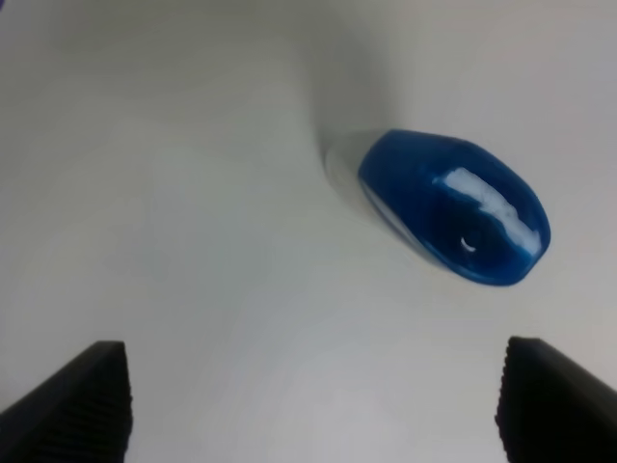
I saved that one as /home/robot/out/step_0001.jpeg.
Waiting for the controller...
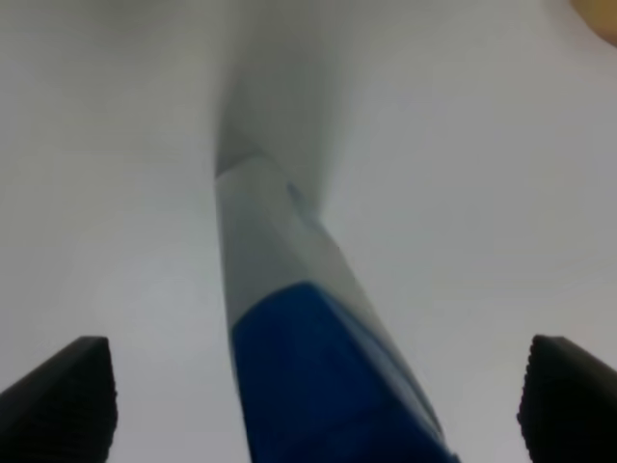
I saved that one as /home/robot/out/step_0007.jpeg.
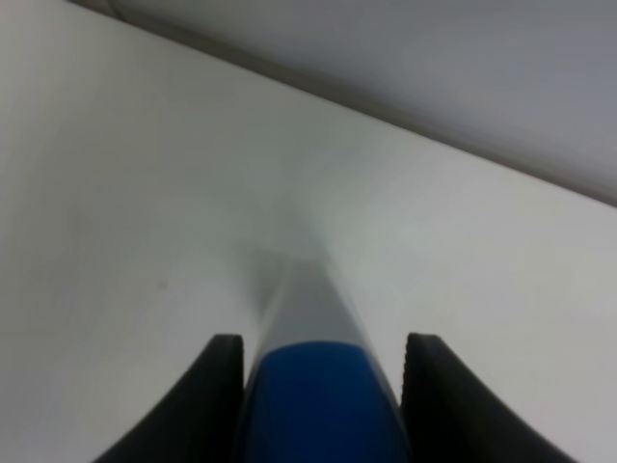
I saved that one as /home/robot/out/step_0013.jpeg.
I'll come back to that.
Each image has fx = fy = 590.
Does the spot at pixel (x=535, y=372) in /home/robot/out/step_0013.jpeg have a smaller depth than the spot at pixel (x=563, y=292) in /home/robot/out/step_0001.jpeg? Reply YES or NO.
YES
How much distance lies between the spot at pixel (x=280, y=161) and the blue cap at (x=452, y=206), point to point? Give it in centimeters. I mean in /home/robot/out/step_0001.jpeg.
approximately 15.3 centimeters
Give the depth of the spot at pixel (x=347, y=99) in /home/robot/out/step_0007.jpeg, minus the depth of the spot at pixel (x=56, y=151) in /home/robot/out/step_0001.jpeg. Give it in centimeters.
-6.7 centimeters
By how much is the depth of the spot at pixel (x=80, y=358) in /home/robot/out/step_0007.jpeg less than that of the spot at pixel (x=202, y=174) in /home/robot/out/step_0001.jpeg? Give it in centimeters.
19.7 centimeters
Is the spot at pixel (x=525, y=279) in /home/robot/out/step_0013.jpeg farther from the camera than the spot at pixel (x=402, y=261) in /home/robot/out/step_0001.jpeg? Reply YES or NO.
NO
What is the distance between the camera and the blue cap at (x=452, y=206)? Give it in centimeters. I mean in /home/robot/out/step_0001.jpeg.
approximately 16.6 centimeters
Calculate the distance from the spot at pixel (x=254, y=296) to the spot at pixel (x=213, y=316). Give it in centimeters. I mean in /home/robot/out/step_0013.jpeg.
approximately 1.8 centimeters
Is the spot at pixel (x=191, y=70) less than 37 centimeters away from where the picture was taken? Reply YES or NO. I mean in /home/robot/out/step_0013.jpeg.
YES
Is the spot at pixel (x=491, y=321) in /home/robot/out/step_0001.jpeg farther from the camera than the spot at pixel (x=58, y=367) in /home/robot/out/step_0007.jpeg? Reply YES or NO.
YES
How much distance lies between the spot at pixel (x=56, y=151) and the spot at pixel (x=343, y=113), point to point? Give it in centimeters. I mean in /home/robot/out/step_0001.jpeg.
approximately 14.5 centimeters
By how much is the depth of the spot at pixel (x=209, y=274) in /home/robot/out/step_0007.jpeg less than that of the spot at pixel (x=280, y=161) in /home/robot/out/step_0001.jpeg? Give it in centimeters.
7.0 centimeters
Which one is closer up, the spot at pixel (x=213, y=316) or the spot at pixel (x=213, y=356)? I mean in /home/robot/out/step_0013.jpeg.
the spot at pixel (x=213, y=356)
